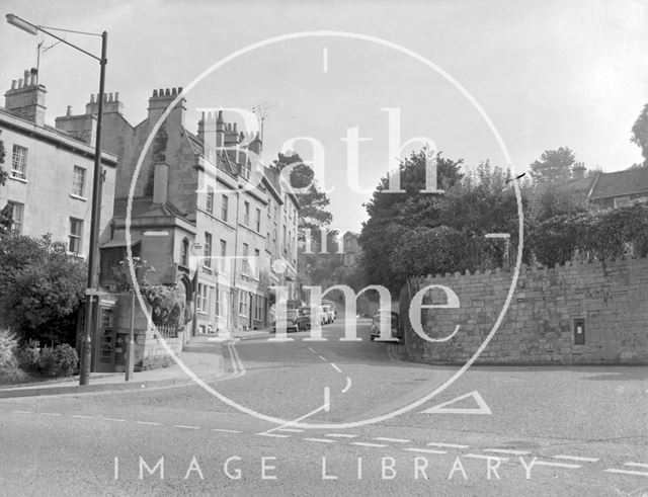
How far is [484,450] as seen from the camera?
8.44 metres

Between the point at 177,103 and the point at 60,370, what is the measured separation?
25.1 m

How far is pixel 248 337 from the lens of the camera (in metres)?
37.5

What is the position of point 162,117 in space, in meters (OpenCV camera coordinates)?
(-9.31, -7.53, 39.88)

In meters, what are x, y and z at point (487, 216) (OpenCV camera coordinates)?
(6.74, -1.33, 28.50)

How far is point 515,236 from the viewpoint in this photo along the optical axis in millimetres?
28516

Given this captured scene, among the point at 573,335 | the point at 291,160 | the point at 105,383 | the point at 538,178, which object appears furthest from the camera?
the point at 291,160

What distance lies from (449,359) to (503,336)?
2.28 meters

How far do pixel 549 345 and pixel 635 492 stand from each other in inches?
721

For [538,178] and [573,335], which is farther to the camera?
[538,178]

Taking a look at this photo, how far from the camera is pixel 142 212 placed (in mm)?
38719

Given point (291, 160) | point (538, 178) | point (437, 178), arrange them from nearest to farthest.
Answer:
point (437, 178) < point (538, 178) < point (291, 160)

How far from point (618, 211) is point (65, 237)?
22643 mm

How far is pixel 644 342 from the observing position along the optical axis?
22.1 meters

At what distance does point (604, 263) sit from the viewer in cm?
2309

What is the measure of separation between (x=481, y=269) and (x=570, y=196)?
5.85 meters

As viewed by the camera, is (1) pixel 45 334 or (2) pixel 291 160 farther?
(2) pixel 291 160

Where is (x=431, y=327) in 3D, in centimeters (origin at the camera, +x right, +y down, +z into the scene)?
(420, 308, 2697)

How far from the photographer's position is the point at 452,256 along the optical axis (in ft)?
93.6

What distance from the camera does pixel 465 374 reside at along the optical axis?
18.6 metres

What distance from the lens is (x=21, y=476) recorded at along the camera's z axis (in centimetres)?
700

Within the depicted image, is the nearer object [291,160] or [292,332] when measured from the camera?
[292,332]

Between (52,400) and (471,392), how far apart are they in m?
8.67
